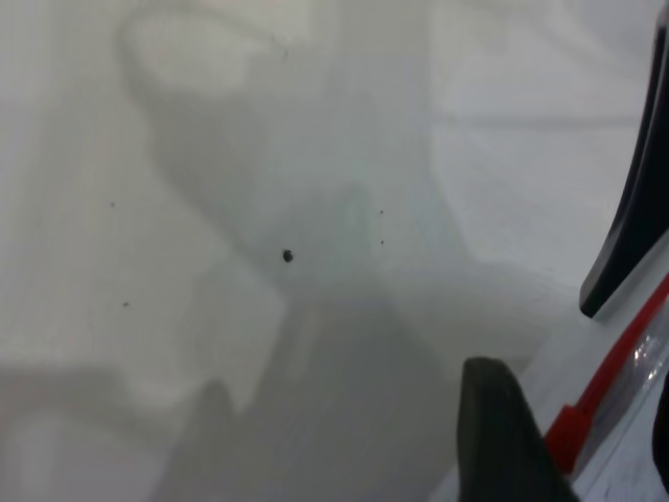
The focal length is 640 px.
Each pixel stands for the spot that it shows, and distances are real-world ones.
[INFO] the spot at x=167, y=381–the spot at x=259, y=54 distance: 140 mm
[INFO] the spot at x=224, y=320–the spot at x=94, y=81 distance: 98 mm
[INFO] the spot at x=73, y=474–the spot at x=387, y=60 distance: 219 mm
